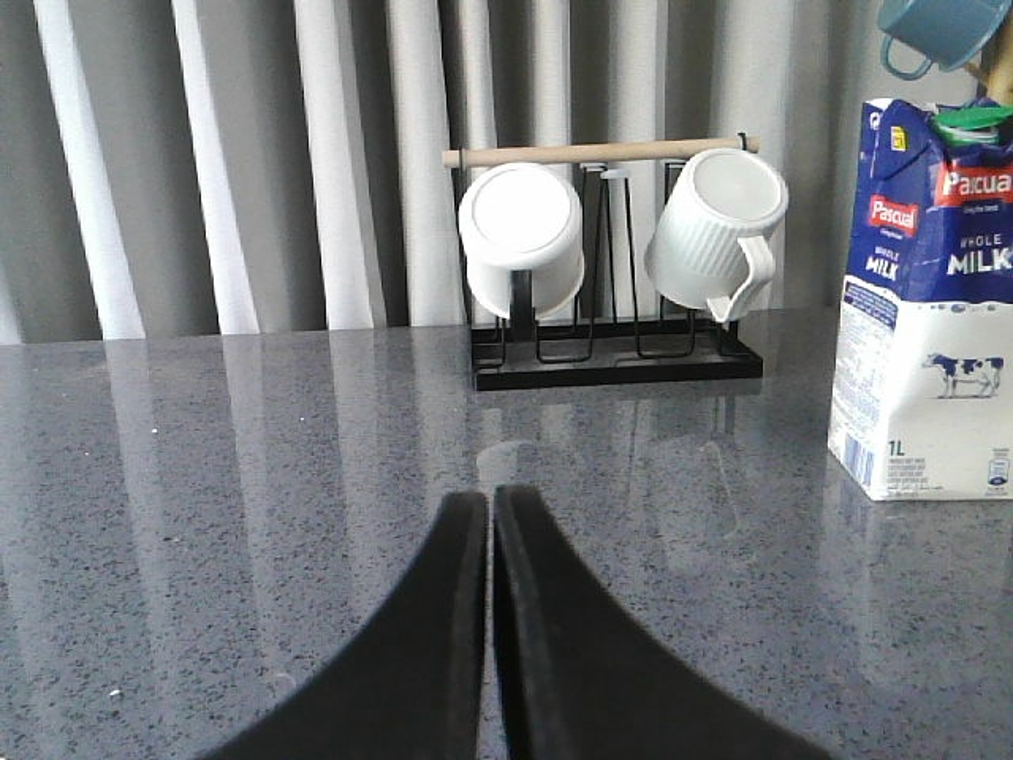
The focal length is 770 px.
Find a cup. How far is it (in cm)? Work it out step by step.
Position in the image: (708, 260)
Opposite edges: (689, 307), (756, 156)
Apparent size = √((756 − 689)² + (307 − 156)²) = 165 px
Physical size ≈ 11.7 cm
Depth = focal length × physical size ÷ apparent size = 770 × 11.7 ÷ 165 = 54.6 cm
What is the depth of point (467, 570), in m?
0.09
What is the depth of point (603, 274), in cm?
74.5
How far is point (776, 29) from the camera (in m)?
0.72
